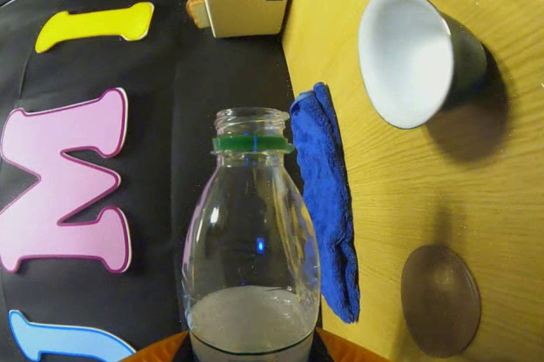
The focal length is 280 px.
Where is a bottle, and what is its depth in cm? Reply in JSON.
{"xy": [249, 258], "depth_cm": 9.4}
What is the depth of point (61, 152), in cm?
42.4
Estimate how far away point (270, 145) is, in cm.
9.7
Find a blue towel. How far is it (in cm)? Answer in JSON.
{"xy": [315, 128], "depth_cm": 31.6}
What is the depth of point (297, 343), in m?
0.10
